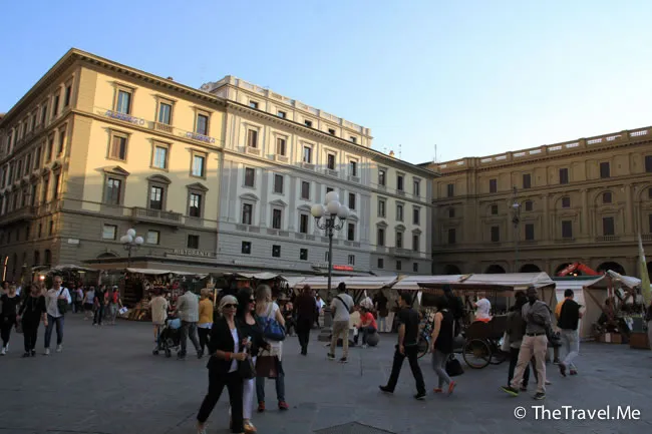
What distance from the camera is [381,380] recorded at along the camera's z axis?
8727 mm

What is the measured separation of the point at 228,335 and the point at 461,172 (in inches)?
2126

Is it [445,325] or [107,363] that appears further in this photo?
[107,363]

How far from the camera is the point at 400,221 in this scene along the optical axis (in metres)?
51.1

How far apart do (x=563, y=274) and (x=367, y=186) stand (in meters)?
21.9

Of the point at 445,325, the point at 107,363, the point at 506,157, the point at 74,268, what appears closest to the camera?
the point at 445,325

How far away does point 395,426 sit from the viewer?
5727 mm

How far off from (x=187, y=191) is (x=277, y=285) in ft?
45.8

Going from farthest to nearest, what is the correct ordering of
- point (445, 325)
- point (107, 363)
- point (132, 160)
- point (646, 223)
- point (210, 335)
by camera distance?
point (646, 223) > point (132, 160) > point (107, 363) > point (445, 325) > point (210, 335)

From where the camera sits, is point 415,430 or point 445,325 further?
point 445,325

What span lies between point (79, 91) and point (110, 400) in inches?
1177

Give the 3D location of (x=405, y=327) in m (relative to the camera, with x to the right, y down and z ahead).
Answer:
(1.17, 1.62, 7.34)

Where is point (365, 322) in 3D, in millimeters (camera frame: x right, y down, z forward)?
(1140, 3030, 14367)

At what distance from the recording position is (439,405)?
270 inches

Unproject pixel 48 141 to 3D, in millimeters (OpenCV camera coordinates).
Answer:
(-19664, -5334, 35406)

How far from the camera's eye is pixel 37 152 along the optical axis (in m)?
37.5

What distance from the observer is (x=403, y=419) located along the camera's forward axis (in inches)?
238

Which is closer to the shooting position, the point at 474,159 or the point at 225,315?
the point at 225,315

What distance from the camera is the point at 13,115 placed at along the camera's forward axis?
44375mm

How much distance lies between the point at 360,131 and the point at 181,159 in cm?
1980

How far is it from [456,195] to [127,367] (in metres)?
50.5

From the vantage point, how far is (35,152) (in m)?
37.9

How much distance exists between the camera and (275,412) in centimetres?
625
